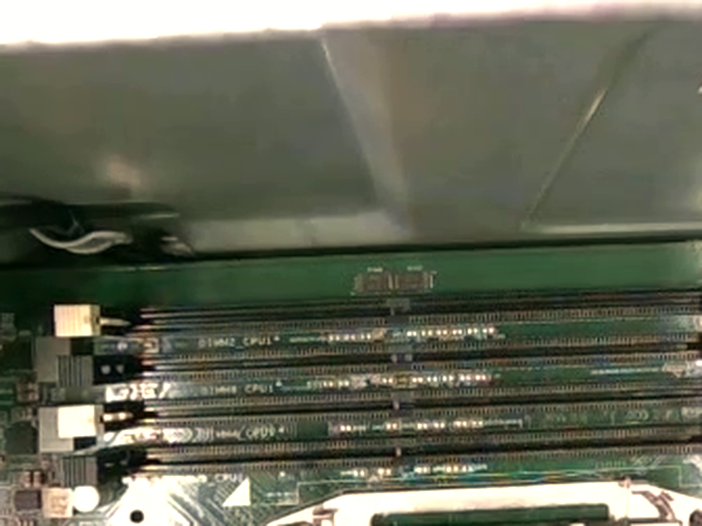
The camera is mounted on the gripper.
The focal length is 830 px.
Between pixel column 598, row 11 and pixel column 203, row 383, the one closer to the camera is pixel column 598, row 11.
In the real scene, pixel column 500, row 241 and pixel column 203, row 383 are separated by 7.2 centimetres, point to point.
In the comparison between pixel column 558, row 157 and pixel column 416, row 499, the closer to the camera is pixel column 558, row 157.
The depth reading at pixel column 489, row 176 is 12.8 centimetres.
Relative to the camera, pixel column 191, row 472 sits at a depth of 18.5 centimetres.
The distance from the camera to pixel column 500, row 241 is 18.2 centimetres.
